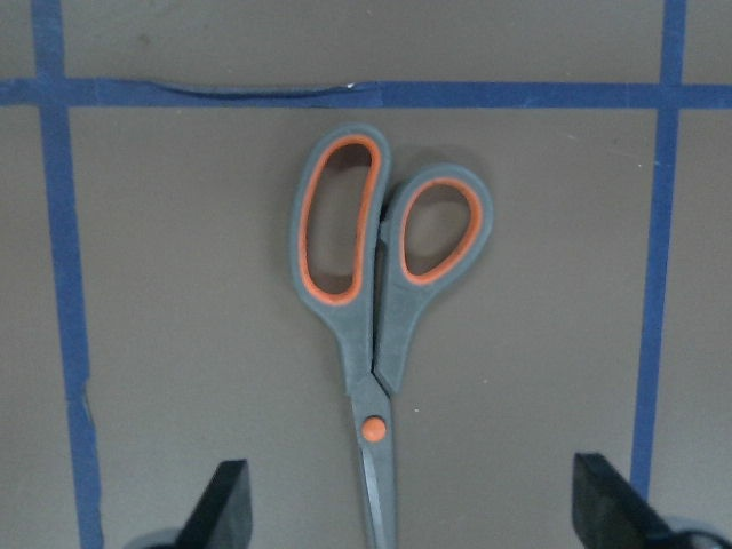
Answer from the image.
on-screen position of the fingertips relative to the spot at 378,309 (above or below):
below
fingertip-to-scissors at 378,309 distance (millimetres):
69
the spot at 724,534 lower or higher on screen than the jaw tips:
lower
